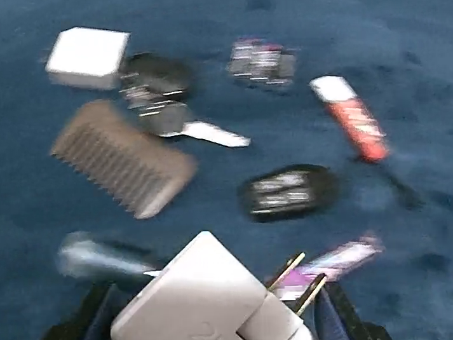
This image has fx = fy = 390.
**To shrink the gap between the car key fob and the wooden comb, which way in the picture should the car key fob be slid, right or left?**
left

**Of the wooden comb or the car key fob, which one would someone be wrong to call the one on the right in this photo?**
the wooden comb

